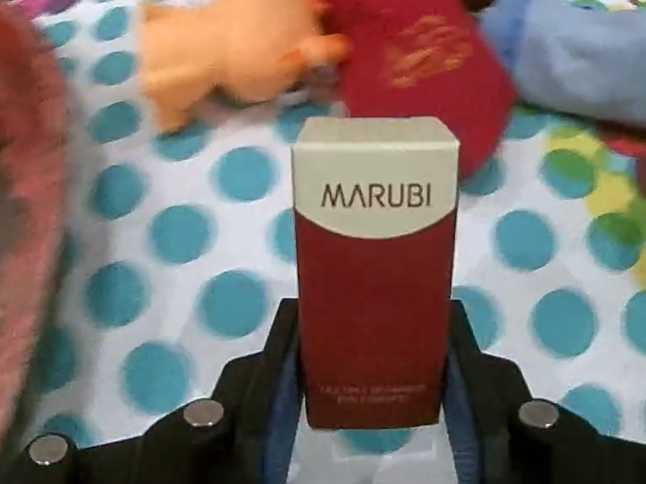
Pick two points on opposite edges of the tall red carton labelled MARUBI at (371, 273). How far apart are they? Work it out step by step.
True span ≈ 2.8 cm
Edge pixels: (298, 273), (451, 273)
Span in the image = 451 - 298 = 153 px
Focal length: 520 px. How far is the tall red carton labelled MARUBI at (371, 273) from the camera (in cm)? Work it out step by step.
Distance = focal length * true span / span in the image = 520 * 2.8 / 153 = 9.5 cm
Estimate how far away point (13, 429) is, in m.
0.129
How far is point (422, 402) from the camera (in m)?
0.096
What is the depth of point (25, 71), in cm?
19.9
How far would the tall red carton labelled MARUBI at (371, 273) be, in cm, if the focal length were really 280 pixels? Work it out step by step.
Distance = focal length * true span / span in the image = 280 * 2.8 / 153 = 5.1 cm
